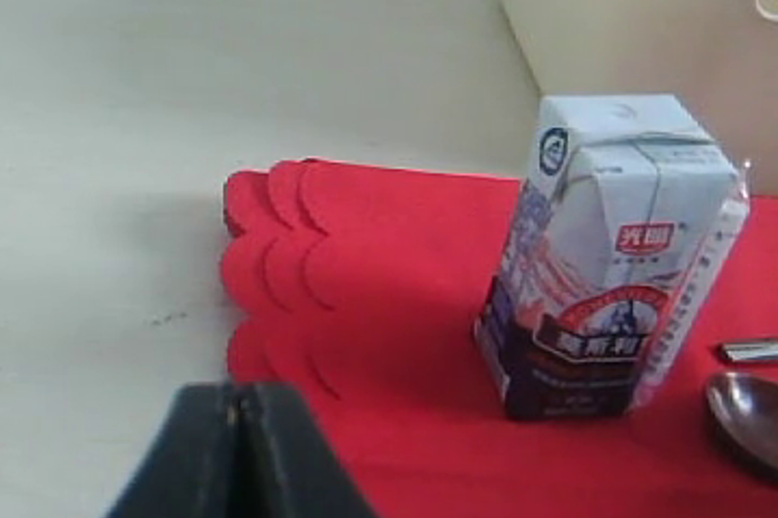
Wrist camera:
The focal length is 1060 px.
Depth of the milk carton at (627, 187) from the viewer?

Estimated at 29.1 cm.

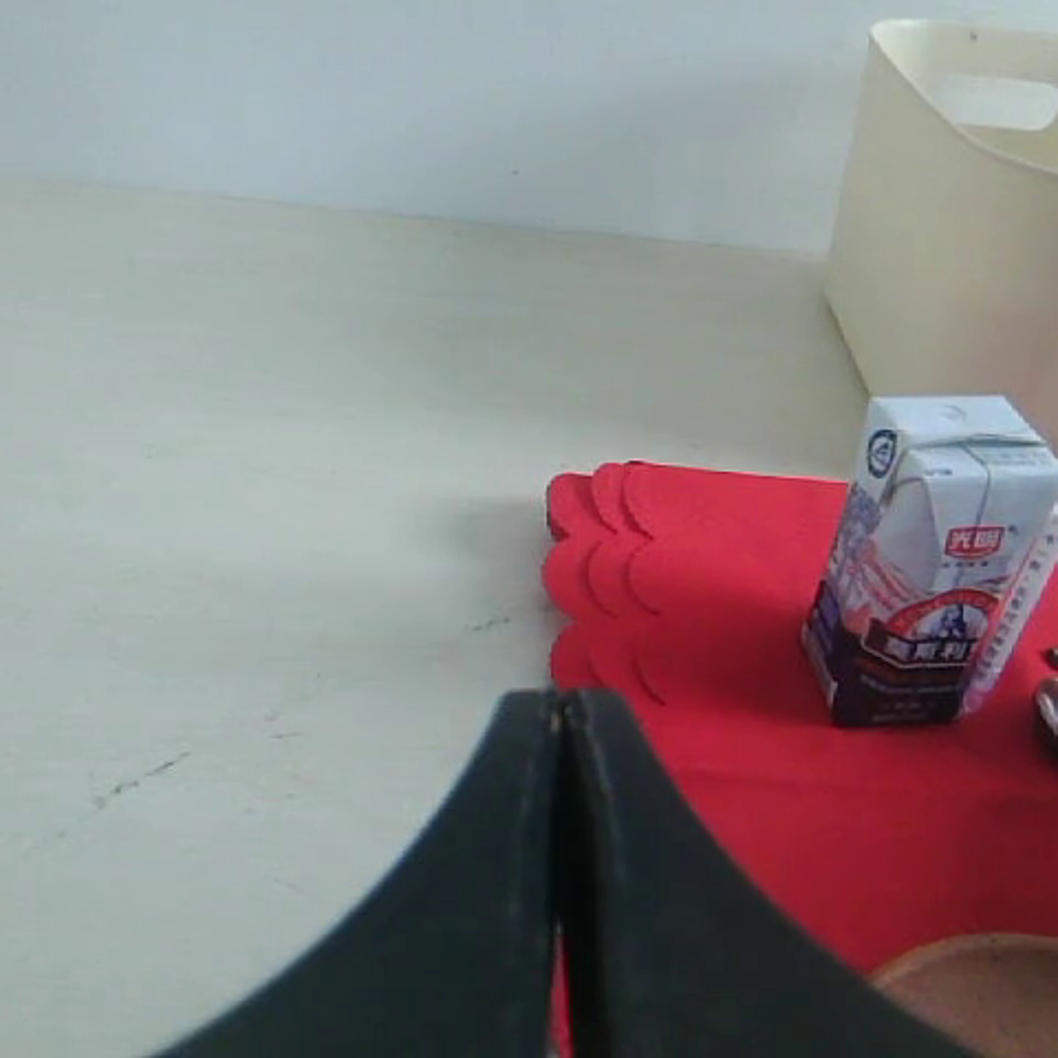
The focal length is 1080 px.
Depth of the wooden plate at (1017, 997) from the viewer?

Estimated at 27.6 cm.

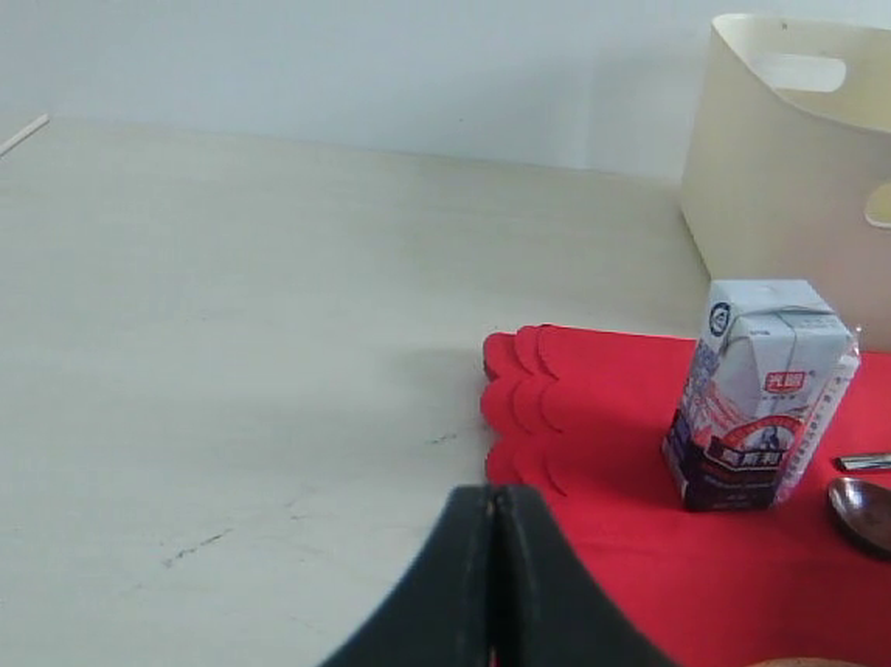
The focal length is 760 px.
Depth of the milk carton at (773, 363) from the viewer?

Estimated at 29.5 cm.

